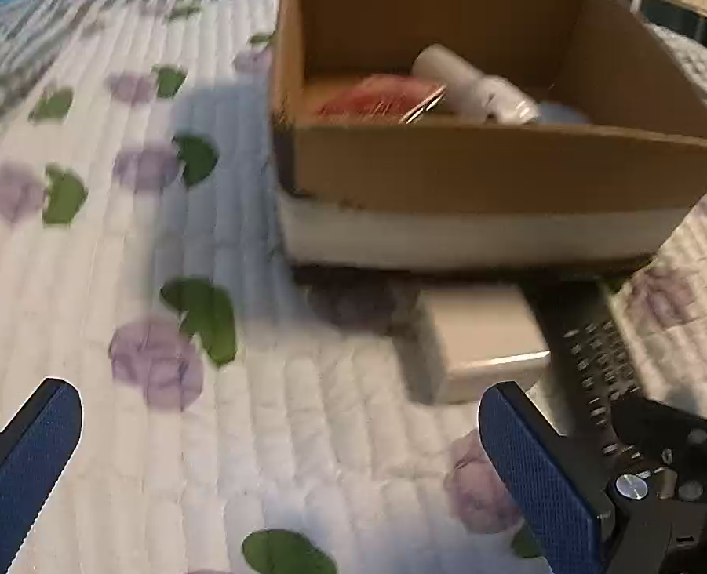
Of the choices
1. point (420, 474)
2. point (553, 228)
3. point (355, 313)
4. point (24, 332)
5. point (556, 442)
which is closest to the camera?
point (556, 442)

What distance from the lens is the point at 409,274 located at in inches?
8.99

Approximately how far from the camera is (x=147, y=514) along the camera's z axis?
146 millimetres

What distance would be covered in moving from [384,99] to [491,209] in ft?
0.423

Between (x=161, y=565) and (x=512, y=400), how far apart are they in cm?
12.4

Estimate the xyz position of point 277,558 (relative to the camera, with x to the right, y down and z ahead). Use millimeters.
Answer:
(-23, 95, 148)

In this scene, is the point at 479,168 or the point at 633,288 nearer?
the point at 479,168

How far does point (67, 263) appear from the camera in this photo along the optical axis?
0.192 metres

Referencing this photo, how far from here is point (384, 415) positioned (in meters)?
0.198

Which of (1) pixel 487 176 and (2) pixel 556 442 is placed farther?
(1) pixel 487 176

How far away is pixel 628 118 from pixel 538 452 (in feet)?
0.853

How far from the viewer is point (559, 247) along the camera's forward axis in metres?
0.219

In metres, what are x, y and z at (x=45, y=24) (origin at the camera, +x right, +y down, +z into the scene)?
(-0.274, -0.239, 0.326)

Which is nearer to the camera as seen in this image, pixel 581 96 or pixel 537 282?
pixel 537 282

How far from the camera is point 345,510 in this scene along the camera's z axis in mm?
167

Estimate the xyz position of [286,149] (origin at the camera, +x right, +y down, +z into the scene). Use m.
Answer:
(-0.022, -0.047, 0.159)

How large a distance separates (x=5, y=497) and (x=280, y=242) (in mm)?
194

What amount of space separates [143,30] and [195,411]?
1.112 feet

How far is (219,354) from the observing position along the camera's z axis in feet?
0.663

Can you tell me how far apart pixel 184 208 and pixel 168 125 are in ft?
0.250

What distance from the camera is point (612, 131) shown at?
16.1 cm

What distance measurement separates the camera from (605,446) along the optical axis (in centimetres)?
18.2

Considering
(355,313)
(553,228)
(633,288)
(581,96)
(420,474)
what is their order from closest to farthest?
(420,474)
(553,228)
(355,313)
(633,288)
(581,96)
